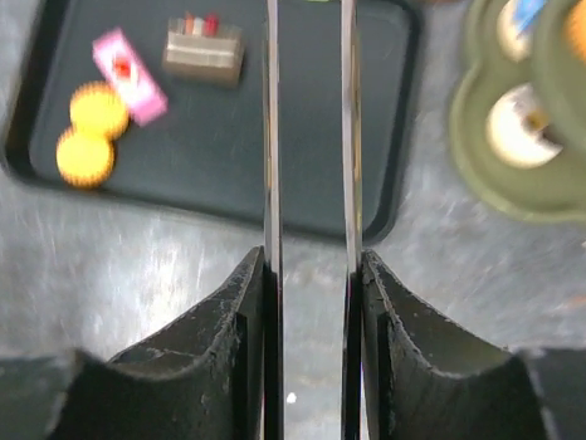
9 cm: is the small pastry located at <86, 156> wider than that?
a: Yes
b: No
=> b
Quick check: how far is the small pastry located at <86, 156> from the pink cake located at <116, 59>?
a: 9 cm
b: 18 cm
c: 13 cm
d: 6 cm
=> a
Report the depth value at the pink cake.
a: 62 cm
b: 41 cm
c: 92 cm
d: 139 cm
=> b
